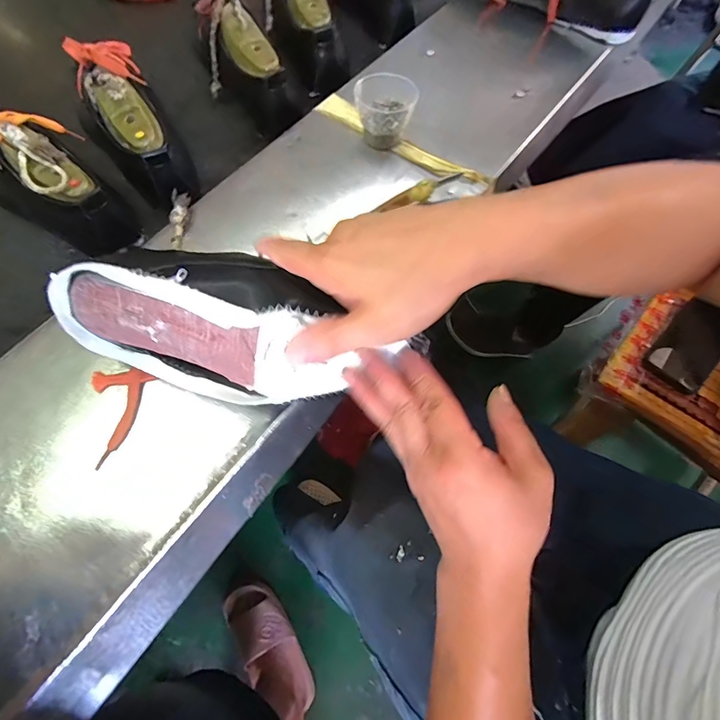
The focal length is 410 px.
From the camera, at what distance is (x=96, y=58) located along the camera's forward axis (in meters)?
0.405

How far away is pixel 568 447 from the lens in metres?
0.499

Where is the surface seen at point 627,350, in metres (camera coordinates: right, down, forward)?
(0.401, -0.014, 0.614)

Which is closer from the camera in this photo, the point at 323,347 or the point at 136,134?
the point at 323,347

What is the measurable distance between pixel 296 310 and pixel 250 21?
0.407 metres

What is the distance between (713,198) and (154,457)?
430mm

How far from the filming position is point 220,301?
0.272 metres

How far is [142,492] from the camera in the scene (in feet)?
1.006

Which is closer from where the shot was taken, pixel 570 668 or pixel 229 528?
pixel 229 528

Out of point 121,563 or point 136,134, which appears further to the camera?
point 136,134

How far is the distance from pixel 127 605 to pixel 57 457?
12.2 centimetres

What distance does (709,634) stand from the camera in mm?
277

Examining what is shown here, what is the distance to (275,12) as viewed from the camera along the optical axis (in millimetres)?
540

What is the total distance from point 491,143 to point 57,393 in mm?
519

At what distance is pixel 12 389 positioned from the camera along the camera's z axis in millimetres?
332

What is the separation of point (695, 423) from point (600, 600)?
31.0cm

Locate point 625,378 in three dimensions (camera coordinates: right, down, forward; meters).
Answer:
(0.382, 0.027, 0.590)

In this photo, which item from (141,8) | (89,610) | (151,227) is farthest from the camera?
(141,8)

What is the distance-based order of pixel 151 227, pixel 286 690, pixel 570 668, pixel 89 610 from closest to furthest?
pixel 89 610, pixel 570 668, pixel 151 227, pixel 286 690

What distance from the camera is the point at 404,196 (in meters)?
0.402

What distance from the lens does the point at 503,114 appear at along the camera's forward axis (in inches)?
19.44

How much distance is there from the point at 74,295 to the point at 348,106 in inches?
14.06

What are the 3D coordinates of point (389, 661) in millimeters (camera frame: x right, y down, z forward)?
(29, 298, 406)
